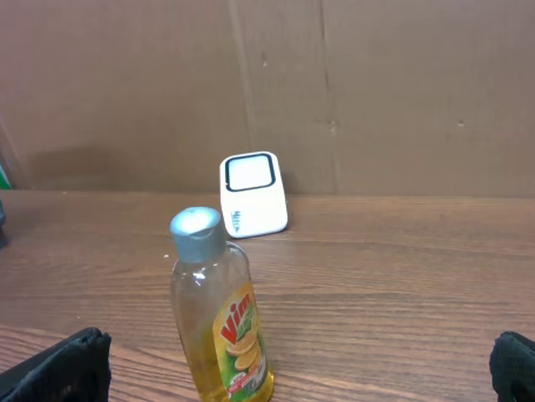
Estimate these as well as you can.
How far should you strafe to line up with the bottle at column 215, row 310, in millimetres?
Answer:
Roughly 60 mm to the left.
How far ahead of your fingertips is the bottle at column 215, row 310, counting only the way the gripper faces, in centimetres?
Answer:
Roughly 11.9 cm.
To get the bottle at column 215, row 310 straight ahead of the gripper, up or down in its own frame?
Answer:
Move down.
